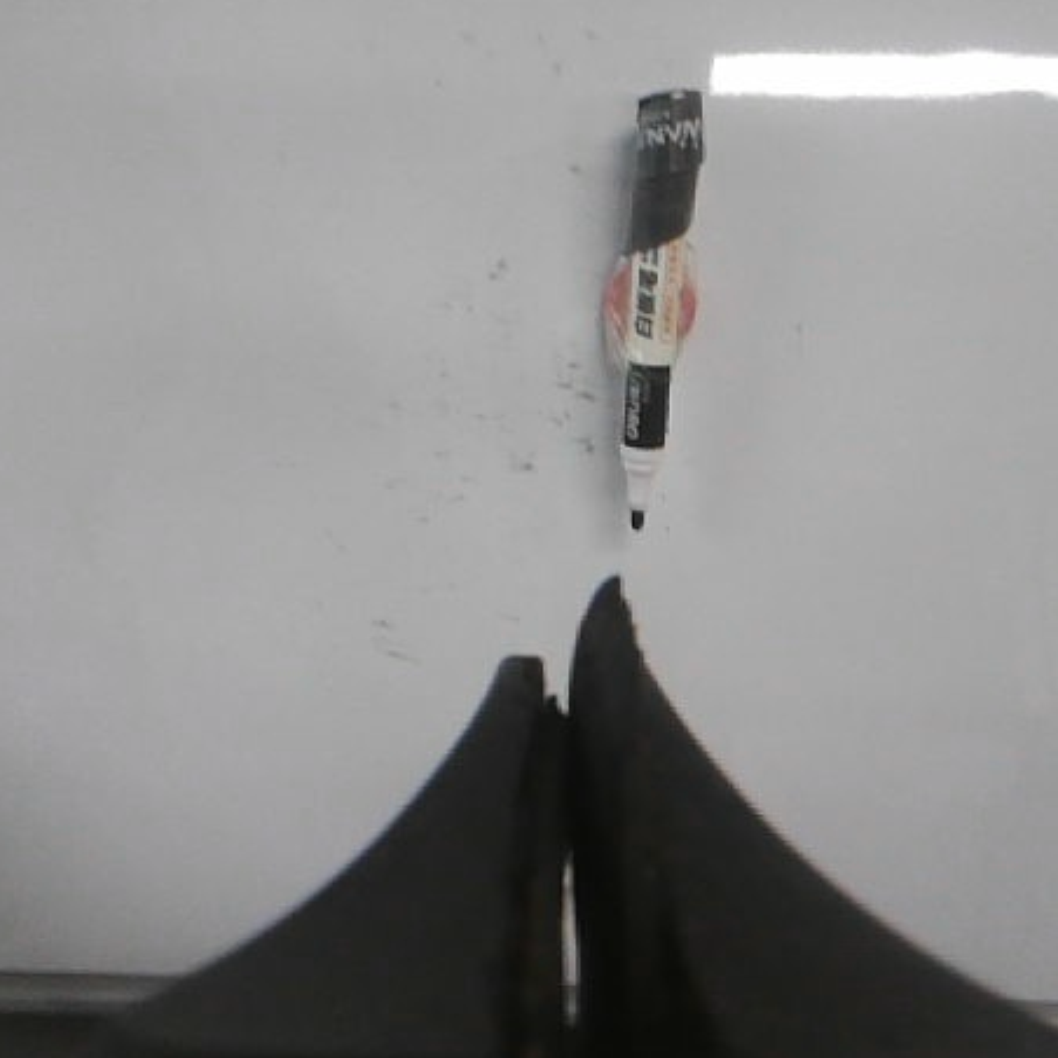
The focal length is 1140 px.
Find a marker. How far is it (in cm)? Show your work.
Location: (651, 293)
Opposite edges: (626, 476), (681, 89)
Size in the image = sqrt((681 - 626)^2 + (476 - 89)^2) = 391 px
Actual size: about 12.1 cm
Depth = focal length * actual size / size in the image = 1140 * 12.1 / 391 = 35.3 cm
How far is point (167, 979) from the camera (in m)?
0.474
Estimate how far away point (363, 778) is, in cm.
44.1
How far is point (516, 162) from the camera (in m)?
0.368
